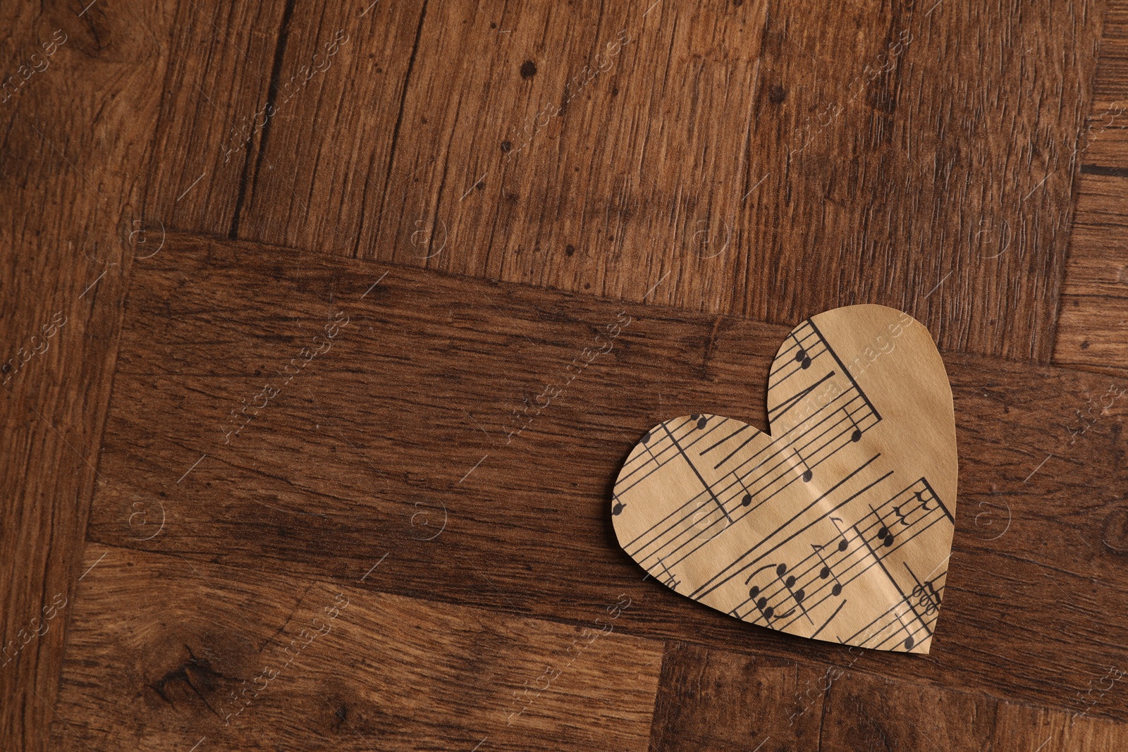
How wide is the paper heart at pixel [811, 488] from the gripper's point of view?
=> roughly 6.4 cm
